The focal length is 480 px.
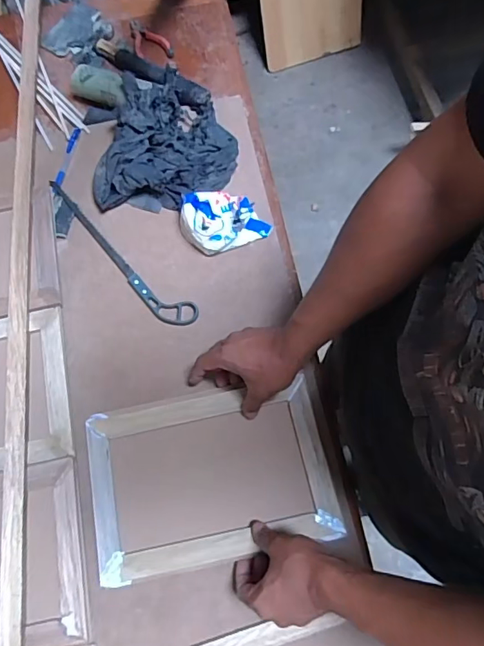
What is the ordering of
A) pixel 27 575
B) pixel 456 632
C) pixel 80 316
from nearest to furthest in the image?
pixel 456 632 < pixel 27 575 < pixel 80 316

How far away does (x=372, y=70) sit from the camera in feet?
5.728

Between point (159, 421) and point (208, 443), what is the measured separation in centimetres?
7.1

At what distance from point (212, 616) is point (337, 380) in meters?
0.318

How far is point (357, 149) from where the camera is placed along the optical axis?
5.454ft

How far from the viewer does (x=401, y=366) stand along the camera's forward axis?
39.3 centimetres

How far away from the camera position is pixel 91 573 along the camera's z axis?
0.580m

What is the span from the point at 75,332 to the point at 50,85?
1.551 feet

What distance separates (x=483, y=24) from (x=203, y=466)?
75.23 inches

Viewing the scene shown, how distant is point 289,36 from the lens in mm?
1861

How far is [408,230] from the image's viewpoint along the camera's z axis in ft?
1.308

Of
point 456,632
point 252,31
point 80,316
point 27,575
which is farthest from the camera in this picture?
point 252,31

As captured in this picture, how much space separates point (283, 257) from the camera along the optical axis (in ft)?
2.369

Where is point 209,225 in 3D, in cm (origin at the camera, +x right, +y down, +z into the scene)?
(-4.8, -14.0, 68.5)

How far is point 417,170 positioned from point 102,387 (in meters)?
0.486

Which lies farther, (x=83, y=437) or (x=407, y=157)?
(x=83, y=437)

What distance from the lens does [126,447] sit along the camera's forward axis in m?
0.628

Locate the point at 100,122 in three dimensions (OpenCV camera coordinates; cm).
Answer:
(-24.2, -34.1, 79.4)

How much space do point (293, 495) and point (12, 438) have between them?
1.193 ft

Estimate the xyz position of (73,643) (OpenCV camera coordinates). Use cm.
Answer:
(-19.4, 36.6, 55.5)

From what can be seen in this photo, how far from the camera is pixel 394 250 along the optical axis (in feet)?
1.359

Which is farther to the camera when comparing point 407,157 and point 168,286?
point 168,286
